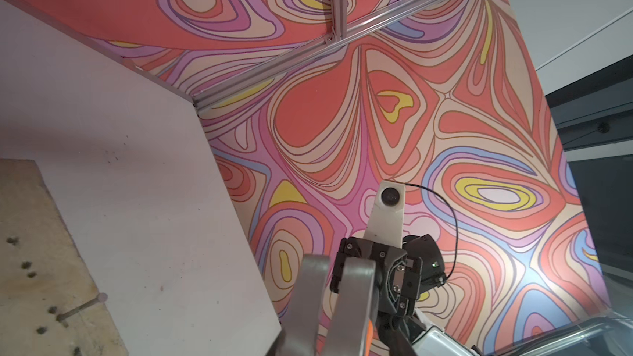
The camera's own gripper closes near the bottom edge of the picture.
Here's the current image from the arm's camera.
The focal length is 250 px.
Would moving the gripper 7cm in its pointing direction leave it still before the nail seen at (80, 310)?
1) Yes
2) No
1
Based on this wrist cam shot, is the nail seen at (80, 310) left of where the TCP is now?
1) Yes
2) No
1
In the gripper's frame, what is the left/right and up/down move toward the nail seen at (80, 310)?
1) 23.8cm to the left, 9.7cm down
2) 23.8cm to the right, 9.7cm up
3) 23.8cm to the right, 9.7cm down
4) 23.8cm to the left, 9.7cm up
1
